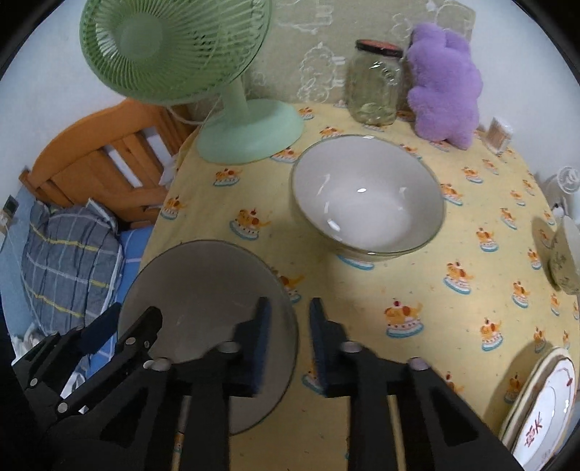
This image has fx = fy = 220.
extra camera distance the point at <426, 351> compared to the point at <262, 340>:
66 mm
extra camera distance the point at <460, 133> compared to the point at <133, 361>:
158 mm
extra camera distance the point at <193, 214> compared to the point at <261, 354>:
163 mm
